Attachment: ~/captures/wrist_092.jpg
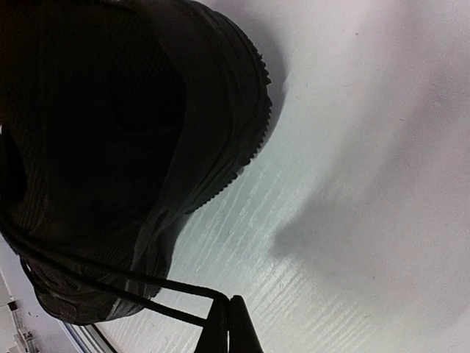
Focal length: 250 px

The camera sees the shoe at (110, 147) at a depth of 7 centimetres.
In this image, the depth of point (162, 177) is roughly 9 centimetres.
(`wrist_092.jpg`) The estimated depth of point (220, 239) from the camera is 14 centimetres.
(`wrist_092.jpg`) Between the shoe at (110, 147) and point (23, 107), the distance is 3 centimetres.
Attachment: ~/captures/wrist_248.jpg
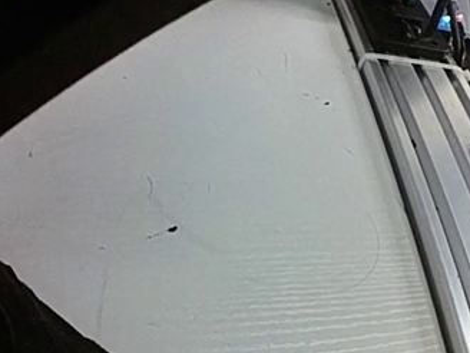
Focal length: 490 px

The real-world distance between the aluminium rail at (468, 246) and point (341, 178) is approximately 9 centimetres.
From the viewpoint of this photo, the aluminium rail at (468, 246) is 25 centimetres away.
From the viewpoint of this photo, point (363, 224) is 27 centimetres away.
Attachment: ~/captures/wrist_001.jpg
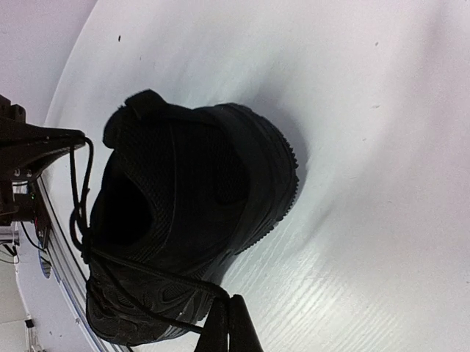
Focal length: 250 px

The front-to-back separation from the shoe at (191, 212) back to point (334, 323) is 4 centimetres.
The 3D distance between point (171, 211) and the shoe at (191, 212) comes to 1 centimetre.
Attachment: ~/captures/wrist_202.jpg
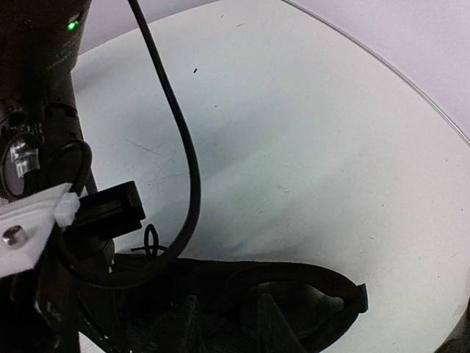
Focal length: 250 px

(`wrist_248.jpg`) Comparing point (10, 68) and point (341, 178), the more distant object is point (341, 178).
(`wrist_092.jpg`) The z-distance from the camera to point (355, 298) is 10 centimetres.
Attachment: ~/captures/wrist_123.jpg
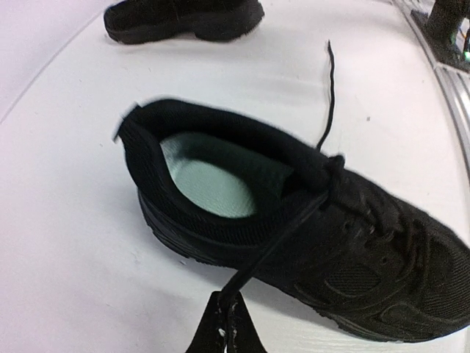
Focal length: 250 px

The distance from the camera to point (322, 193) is 10 centimetres.
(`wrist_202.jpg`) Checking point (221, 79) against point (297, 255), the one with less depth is point (297, 255).
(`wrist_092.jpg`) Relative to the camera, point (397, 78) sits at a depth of 9 centimetres.
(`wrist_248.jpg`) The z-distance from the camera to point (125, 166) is 27 centimetres.
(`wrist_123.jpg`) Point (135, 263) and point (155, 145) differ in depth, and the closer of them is point (155, 145).
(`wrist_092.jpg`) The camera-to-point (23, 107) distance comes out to 5 centimetres.
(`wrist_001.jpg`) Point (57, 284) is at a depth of 39 centimetres.
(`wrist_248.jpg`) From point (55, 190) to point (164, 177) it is 6 centimetres.
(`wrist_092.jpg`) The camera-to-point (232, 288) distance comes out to 14 centimetres.
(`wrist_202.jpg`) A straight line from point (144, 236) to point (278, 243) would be 15 centimetres long.
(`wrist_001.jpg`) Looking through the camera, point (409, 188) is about 13 centimetres away.
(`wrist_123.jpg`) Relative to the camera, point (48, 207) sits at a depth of 23 centimetres.
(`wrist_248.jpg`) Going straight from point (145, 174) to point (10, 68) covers 22 centimetres.
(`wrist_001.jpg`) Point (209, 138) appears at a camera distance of 12 centimetres.
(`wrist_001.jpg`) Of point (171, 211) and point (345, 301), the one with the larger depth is point (345, 301).
